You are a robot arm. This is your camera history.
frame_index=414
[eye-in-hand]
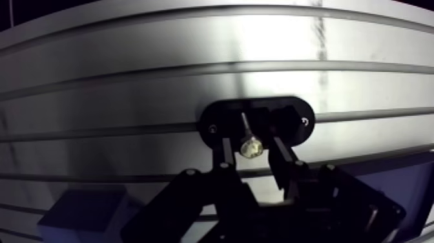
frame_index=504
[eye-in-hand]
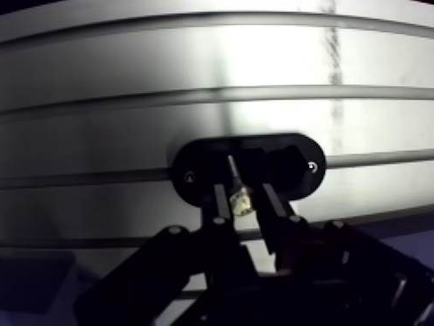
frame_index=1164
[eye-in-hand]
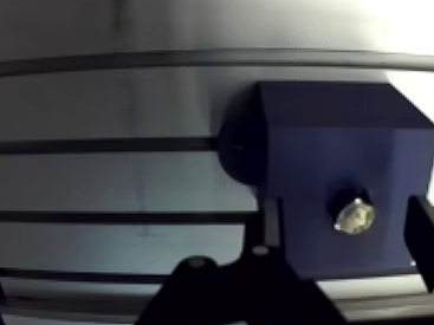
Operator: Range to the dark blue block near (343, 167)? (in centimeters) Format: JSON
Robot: {"result_cm": 18}
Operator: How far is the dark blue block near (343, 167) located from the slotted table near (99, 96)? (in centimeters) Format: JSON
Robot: {"result_cm": 14}
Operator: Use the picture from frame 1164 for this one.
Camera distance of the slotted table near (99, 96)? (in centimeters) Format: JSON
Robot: {"result_cm": 25}
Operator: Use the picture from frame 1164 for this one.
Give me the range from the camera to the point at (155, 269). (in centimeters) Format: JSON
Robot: {"result_cm": 30}
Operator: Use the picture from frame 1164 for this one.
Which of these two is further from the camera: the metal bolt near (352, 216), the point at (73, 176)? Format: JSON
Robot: {"result": "point at (73, 176)"}
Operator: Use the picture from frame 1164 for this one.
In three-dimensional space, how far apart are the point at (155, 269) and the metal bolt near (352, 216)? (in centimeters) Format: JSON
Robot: {"result_cm": 16}
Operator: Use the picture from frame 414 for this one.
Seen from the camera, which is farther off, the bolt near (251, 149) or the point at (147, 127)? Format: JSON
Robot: {"result": "point at (147, 127)"}
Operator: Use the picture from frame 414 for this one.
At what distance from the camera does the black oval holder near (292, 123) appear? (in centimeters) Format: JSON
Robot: {"result_cm": 20}
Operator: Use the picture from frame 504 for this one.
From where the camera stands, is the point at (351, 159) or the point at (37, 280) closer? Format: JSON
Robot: {"result": "point at (37, 280)"}
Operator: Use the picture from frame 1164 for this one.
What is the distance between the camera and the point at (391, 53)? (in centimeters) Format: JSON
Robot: {"result_cm": 23}
